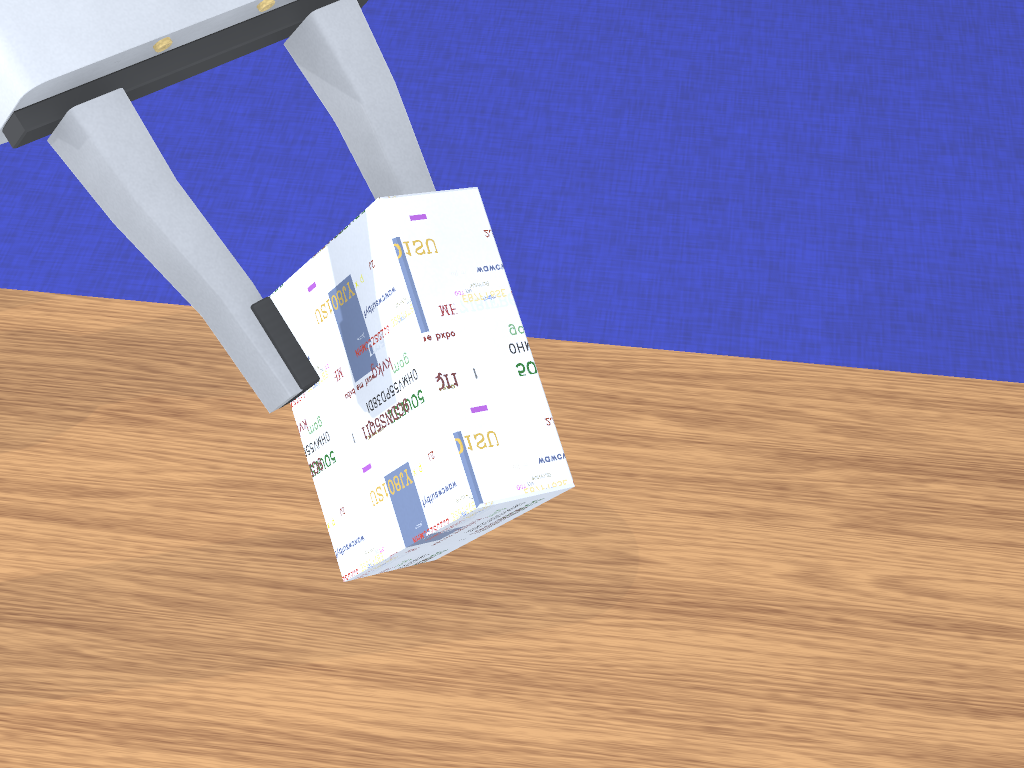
line length the box seen at (418, 384) to the surface at (206, 78)	6.9 ft
the surface at (322, 165) distance from the surface at (242, 321)	6.3 ft
direct distance the surface at (730, 145)–the surface at (335, 320)	6.4 ft
camera depth of the box seen at (418, 384)	1.5 ft
